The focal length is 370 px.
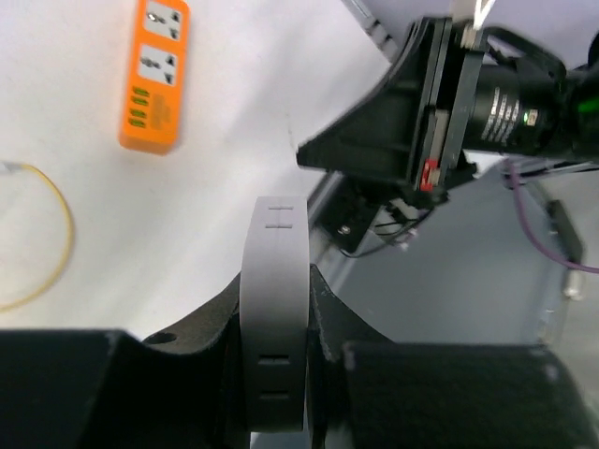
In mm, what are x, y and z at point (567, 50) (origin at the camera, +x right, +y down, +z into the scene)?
(380, -248, 511)

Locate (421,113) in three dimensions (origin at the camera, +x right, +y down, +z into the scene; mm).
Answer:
(76, -69, 224)

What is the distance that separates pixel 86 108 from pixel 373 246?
365 mm

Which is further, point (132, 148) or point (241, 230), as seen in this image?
point (241, 230)

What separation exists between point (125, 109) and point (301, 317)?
0.32 metres

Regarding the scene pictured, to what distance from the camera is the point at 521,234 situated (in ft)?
2.26

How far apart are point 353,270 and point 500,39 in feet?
1.03

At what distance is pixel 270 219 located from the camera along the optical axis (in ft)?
0.34

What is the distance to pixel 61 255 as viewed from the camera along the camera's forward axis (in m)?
0.32

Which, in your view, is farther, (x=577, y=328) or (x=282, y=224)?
(x=577, y=328)

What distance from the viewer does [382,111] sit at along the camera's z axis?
0.24 m

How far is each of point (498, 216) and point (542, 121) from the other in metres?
0.49

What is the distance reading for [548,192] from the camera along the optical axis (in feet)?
2.52

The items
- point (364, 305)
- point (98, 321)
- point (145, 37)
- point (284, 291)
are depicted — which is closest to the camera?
point (284, 291)

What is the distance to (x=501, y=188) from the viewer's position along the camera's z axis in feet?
2.21

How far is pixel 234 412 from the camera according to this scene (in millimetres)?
71

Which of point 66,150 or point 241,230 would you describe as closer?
point 66,150

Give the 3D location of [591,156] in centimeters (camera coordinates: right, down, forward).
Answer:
(17.9, -4.3, 22.2)

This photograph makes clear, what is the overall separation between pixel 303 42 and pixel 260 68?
8.5cm

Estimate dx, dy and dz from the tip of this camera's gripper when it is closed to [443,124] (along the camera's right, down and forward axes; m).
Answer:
(0.092, -0.078, 0.068)

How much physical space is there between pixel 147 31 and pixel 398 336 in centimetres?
46.1

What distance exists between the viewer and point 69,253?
318mm

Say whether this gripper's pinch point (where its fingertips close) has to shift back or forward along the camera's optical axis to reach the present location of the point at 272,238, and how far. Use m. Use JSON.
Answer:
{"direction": "back", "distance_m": 0.054}

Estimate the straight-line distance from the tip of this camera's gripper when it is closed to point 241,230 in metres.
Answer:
0.26

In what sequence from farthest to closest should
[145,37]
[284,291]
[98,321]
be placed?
[145,37] > [98,321] > [284,291]

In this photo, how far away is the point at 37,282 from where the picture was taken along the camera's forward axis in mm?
304

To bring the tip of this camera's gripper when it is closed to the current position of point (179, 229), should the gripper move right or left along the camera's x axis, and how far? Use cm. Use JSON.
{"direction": "left", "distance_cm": 11.4}
